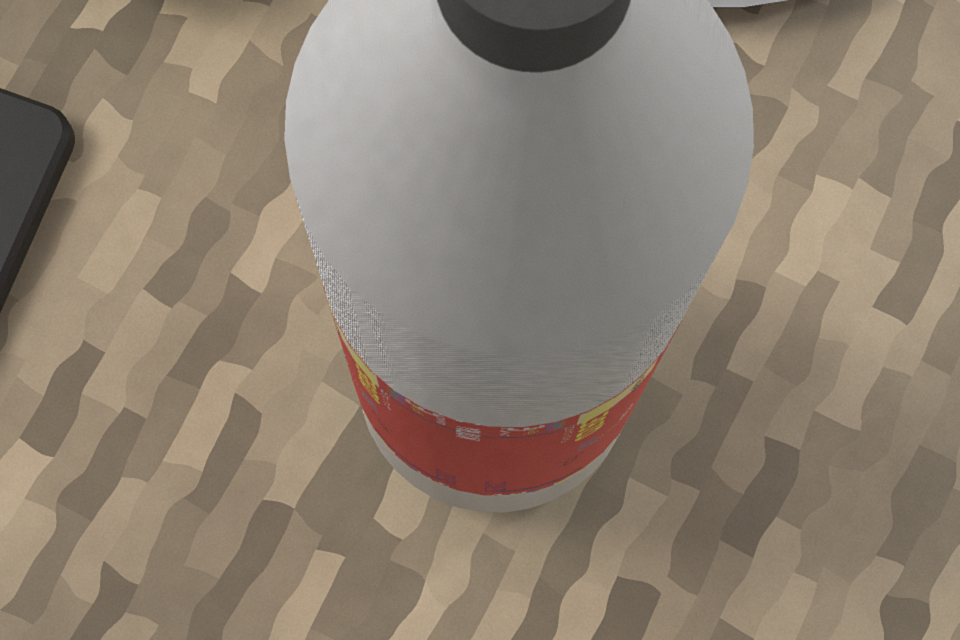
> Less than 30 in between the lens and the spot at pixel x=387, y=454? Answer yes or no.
yes
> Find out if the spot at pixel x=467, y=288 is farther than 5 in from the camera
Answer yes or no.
yes
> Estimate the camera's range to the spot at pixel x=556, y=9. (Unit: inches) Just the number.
9.3
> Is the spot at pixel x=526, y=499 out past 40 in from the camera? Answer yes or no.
no
